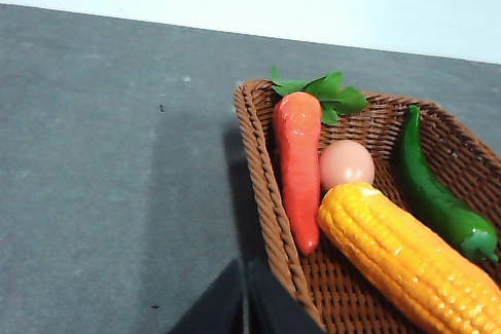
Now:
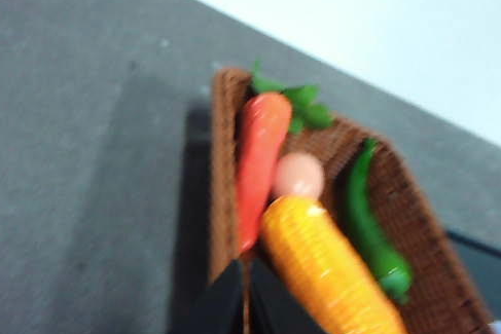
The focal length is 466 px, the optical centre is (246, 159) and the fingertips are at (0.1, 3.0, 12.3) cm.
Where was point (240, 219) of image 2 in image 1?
[294, 221]
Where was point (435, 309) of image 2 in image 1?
out of view
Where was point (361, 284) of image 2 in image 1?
[438, 253]
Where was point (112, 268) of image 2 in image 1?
[185, 302]
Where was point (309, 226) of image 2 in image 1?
[366, 209]
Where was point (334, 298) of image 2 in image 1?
[416, 272]
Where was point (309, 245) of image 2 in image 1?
[372, 227]
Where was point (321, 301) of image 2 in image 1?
[404, 278]
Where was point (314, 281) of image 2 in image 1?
[389, 260]
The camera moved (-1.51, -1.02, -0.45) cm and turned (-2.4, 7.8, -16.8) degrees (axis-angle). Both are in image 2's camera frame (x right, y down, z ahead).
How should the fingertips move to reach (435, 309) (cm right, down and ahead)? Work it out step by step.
In image 1: out of view, so can't triangulate
Depth ≈ 32.3 cm
Right of the camera = (x − centre x) × depth ÷ focal length = (435 − 246) × 32.3 ÷ 466 = 13.1 cm
Down from the camera = (y − centre y) × depth ÷ focal length = (309 − 159) × 32.3 ÷ 466 = 10.4 cm
From the fingertips = (right, down, depth) − fingertips = (13.1, 10.4, 32.3) − (0.1, 3.0, 12.3) = (13.0, 7.4, 20.0) cm
Between the fingers? no
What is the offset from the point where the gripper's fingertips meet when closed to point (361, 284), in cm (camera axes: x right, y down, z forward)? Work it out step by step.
In image 1: (438, 253)
Lens distortion: small
Corrected for the turn = (438, 253) rotated by (2.4, -7.8, 16.8) degrees = (337, 270)
Parallax in x = 337 − 361 = -24 px
Pixels from centre = 337 − 246 = 91 px
Depth = (focal length × move right − pixels from centre × move ahead) ÷ parallax = (466 × (-1.51) − 91 × (-0.45)) ÷ (-24) = (-703.66 − (-40.95)) ÷ (-24) = -662.71 ÷ (-24) = 27.6 cm
Right of the camera = (x − centre x) × depth ÷ focal length = (361 − 246) × 27.6 ÷ 466 = 6.8 cm
Down from the camera = (y − centre y) × depth ÷ focal length = (284 − 159) × 27.6 ÷ 466 = 7.4 cm
From the fingertips = (right, down, depth) − fingertips = (6.8, 7.4, 27.6) − (0.1, 3.0, 12.3) = (6.7, 4.4, 15.3) cm
Between the fingers? no
